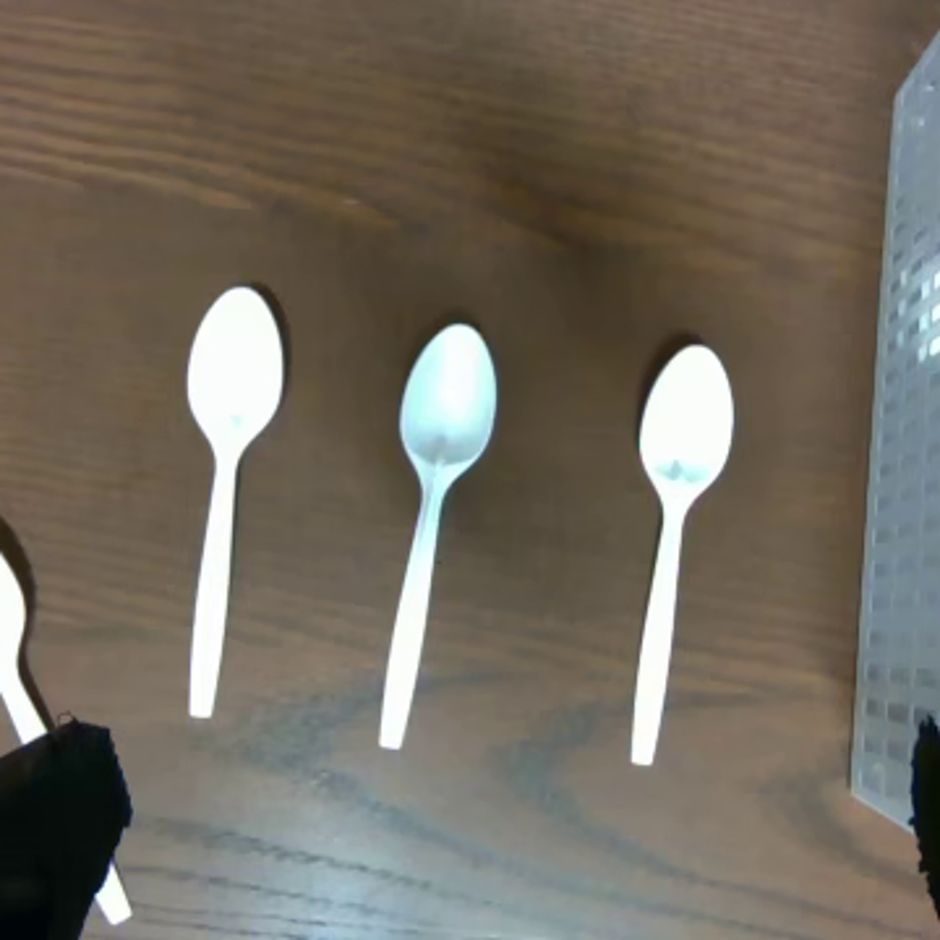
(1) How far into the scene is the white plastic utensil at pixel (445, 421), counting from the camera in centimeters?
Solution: ~33.9 cm
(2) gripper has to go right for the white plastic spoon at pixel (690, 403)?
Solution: yes
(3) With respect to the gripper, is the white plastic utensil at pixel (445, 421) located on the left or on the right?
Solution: left
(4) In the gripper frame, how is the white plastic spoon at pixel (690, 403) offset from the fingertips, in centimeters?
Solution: right by 7.5 cm / down by 5.6 cm / forward by 25.3 cm
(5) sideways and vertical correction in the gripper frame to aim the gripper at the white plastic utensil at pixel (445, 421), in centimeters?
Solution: left by 2.5 cm / down by 6.0 cm
